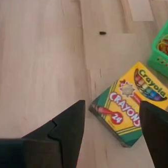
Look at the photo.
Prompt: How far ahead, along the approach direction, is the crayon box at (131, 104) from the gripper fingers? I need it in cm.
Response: About 9.2 centimetres along the axis.

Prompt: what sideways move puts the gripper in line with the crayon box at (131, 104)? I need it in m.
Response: Roughly 0.030 metres to the right.

